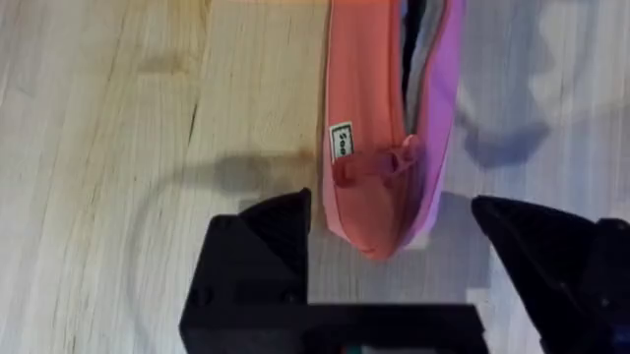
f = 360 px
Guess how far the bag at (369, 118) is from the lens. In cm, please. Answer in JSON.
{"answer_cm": 18.5}
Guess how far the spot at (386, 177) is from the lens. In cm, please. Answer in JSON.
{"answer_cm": 17.8}
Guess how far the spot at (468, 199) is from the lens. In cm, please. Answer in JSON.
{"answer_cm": 26.3}
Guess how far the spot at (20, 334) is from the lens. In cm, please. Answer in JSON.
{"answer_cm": 24.4}
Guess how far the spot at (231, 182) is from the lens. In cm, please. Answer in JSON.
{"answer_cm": 25.8}
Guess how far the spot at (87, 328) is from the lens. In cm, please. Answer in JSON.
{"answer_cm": 24.6}
